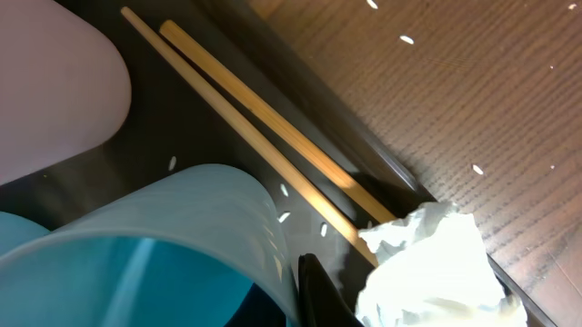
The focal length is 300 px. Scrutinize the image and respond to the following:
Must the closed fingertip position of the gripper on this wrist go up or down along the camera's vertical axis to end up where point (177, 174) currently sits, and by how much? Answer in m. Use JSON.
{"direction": "up", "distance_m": 0.029}

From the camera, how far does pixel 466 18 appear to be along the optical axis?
0.131 meters

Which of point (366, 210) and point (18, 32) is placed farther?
point (366, 210)

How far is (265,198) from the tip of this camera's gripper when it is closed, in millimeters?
43

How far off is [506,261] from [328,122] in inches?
4.70

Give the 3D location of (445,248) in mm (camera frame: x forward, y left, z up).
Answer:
(118, -61, -34)

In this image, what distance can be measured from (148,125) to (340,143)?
8.9 cm

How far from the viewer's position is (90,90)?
0.332 ft

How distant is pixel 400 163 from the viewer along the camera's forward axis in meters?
0.141

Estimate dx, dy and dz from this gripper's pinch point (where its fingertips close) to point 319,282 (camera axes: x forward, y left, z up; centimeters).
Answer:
(-2.2, -0.8, 0.4)

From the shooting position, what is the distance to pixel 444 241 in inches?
4.59

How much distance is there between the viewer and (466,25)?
132 mm

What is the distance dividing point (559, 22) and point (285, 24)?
123 millimetres

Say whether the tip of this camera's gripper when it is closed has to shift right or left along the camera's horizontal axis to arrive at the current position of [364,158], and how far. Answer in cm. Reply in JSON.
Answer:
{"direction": "right", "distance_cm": 3.4}

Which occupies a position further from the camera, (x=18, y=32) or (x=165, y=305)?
(x=165, y=305)

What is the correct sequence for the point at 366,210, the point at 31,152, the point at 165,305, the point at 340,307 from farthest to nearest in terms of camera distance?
the point at 366,210 → the point at 165,305 → the point at 31,152 → the point at 340,307

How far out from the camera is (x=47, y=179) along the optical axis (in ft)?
0.462

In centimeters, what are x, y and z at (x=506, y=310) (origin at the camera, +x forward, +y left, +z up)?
(12.4, -9.1, -6.2)

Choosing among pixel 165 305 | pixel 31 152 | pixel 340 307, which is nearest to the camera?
pixel 340 307

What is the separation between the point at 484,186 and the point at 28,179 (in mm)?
222

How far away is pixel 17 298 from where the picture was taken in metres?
0.075

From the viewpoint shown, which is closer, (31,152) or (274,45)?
(31,152)

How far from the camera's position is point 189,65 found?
128 mm

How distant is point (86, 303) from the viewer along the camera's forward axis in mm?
94

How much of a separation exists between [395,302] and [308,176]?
6.7 centimetres

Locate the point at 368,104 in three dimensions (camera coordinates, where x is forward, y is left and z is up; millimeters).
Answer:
(137, -35, 28)
